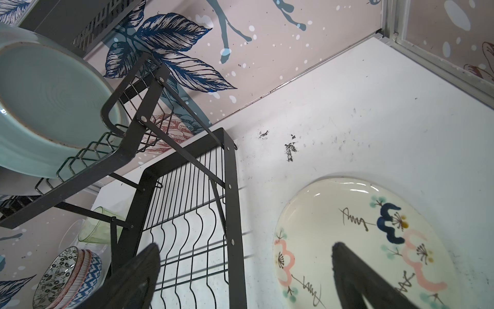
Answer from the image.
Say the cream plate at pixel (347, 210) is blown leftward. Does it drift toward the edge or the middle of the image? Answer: The middle.
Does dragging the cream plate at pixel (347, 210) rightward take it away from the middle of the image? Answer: Yes.
